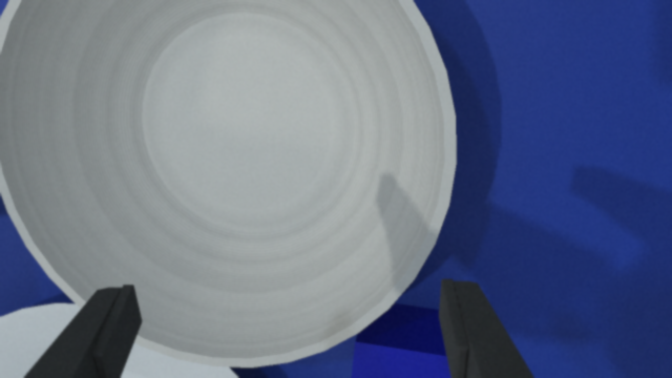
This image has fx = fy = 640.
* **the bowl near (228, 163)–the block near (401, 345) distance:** 82 mm
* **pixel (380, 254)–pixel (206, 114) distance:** 75 mm
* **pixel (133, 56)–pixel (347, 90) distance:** 69 mm
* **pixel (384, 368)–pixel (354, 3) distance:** 108 mm
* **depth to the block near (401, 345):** 194 mm
